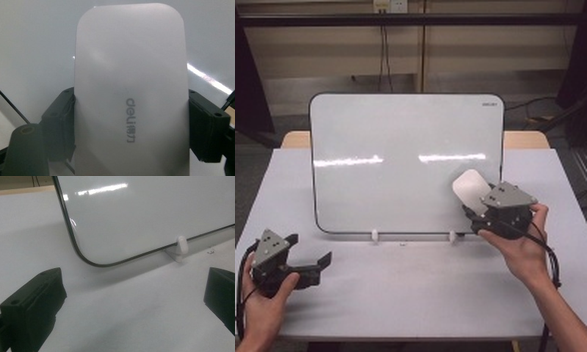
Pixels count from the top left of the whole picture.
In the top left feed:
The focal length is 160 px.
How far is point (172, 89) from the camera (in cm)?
8.2
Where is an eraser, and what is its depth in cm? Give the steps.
Position in the image: (132, 91)
Edge pixels: (74, 89), (187, 89)
Size in pixels = 187 - 74 = 113 px
Actual size: about 5.9 cm
Depth = focal length * actual size / size in pixels = 160 * 5.9 / 113 = 8.4 cm
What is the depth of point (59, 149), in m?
0.072
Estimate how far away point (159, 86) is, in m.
0.082
